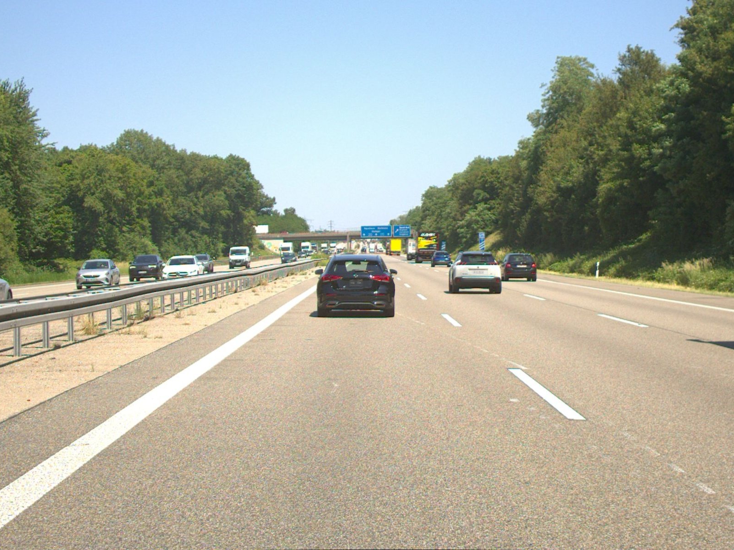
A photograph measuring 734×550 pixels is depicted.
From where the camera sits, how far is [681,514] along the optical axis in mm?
8876

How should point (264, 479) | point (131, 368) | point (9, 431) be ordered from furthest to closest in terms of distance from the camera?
point (131, 368) → point (9, 431) → point (264, 479)

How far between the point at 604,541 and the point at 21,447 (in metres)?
5.25

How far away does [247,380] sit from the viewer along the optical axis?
17.6 m

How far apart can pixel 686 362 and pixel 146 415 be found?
923cm

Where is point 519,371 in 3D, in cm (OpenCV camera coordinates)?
(185, 116, 1904)

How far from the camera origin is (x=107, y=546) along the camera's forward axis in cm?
789

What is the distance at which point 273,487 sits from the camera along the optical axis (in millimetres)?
9726

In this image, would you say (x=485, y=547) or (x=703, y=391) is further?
(x=703, y=391)

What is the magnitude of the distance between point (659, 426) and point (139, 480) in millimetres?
5090

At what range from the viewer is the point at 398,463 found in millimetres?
10812

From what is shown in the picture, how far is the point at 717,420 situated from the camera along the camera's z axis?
1369 cm

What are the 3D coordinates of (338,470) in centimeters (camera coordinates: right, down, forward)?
(-19, 129, 1044)

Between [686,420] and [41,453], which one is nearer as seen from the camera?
[41,453]

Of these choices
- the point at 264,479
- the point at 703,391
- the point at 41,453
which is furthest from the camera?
the point at 703,391

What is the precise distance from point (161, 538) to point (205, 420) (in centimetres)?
555

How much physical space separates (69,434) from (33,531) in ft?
14.8

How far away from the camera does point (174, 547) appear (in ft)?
25.7

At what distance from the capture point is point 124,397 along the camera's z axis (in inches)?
611

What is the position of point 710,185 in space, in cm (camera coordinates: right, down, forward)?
(1723, -446, 7866)

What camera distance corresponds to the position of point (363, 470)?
10.5 m

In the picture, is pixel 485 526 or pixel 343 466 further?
pixel 343 466

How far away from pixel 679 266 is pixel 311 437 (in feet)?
217
